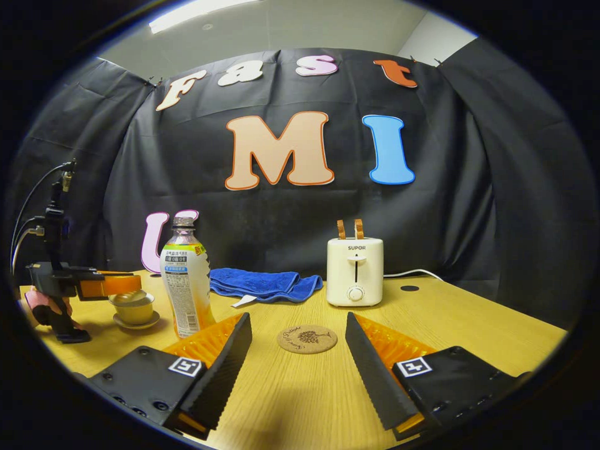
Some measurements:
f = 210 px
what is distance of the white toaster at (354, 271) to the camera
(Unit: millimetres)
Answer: 453 millimetres.
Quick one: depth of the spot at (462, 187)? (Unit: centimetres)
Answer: 67.2 centimetres.
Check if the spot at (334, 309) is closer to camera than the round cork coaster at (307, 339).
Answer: No.
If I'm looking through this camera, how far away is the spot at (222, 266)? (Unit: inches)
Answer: 33.2 inches.
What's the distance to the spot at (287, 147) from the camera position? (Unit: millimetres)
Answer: 744 millimetres.
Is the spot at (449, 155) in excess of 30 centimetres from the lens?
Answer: Yes.
